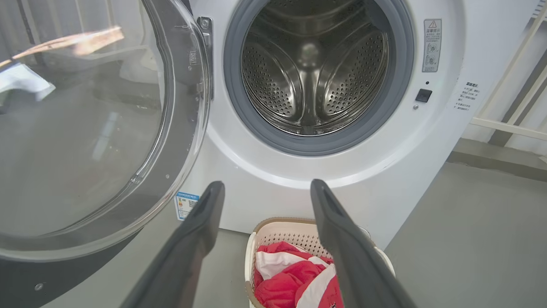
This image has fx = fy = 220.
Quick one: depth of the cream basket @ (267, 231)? Roughly 54.8 centimeters from the viewpoint.
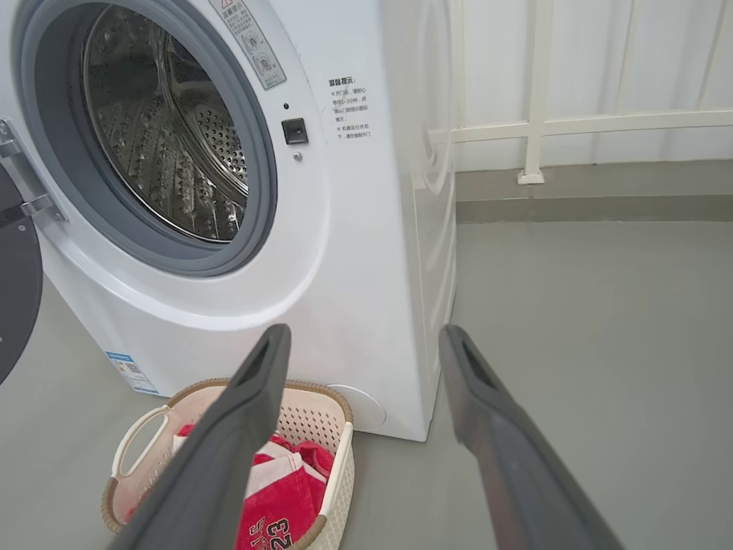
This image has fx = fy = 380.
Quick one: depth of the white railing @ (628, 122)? Roughly 100.1 centimeters from the viewpoint.
